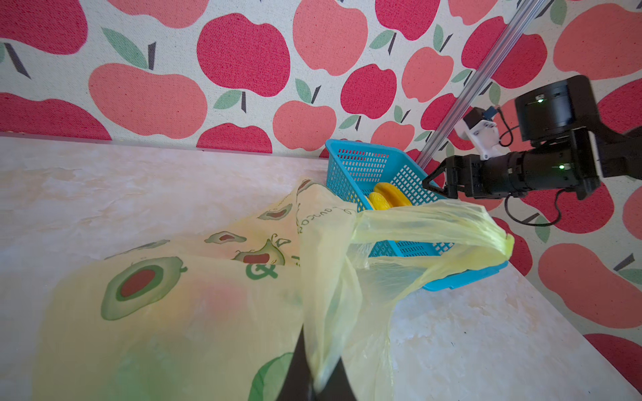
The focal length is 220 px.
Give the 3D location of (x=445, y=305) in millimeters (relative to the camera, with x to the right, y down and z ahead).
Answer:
(241, 191, 420)

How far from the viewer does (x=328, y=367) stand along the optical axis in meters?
0.07

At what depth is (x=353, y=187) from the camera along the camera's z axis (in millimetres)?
407

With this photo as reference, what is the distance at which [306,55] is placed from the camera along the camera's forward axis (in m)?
0.50

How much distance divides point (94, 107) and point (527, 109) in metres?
0.67

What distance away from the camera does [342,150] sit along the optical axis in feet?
1.74

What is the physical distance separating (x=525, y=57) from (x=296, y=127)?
0.67m

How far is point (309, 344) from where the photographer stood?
75mm

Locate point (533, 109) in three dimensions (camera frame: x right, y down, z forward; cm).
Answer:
(25.1, -9.5, 26.0)

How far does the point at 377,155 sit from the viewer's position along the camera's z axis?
589 millimetres

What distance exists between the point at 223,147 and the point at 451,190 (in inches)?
19.48

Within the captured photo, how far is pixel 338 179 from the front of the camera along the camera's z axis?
1.544 ft

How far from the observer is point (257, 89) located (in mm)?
504

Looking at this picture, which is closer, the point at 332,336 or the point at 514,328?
the point at 332,336

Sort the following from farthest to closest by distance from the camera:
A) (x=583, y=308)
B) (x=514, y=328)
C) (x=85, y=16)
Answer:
(x=583, y=308) > (x=514, y=328) > (x=85, y=16)

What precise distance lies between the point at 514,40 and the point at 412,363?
32.89 inches

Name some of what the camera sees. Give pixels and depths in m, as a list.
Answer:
- bag [326, 312]: 0.087 m
- basket [347, 145]: 0.529 m

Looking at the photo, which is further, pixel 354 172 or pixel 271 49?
pixel 354 172
